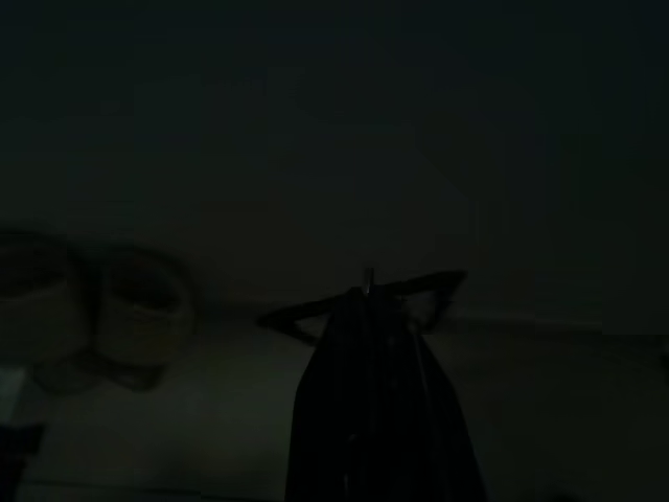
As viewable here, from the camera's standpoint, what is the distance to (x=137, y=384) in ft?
1.936
